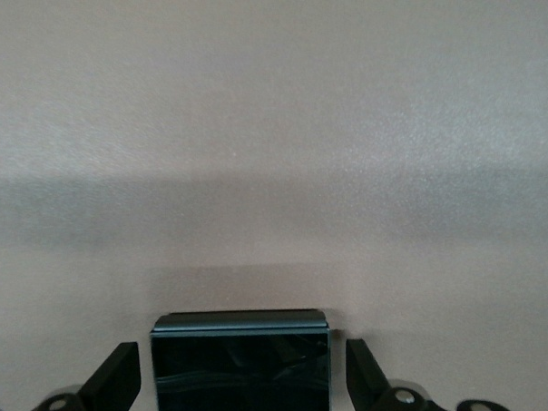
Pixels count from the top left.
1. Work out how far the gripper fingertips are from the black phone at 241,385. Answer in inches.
1.1 inches.
